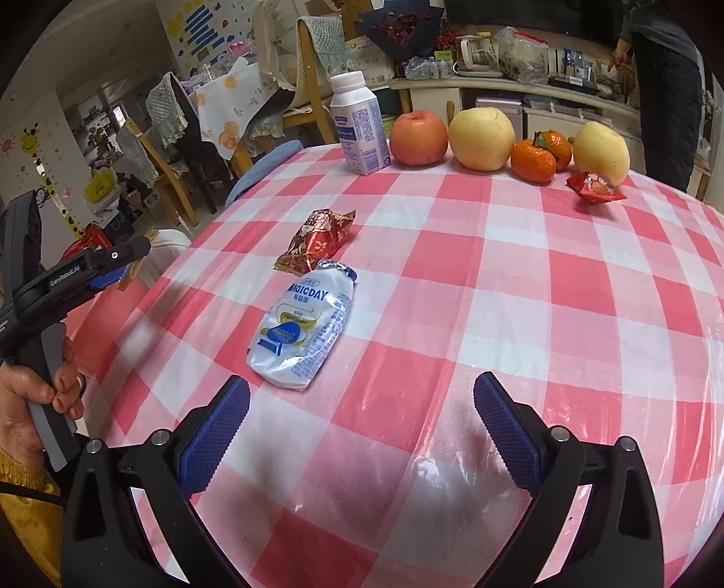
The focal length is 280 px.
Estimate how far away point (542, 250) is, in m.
0.186
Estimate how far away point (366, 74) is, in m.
1.134
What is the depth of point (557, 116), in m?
0.796
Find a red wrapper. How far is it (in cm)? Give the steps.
Pixel: (325, 229)
Endpoints: (292, 273), (338, 214)
Size in pixels = √((338 − 292)² + (273 − 214)²) = 75 px
Actual size ≈ 6.3 cm
Depth = focal length × actual size / size in pixels = 280 × 6.3 / 75 = 23.5 cm
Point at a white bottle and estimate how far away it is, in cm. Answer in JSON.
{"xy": [355, 109], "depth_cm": 26.3}
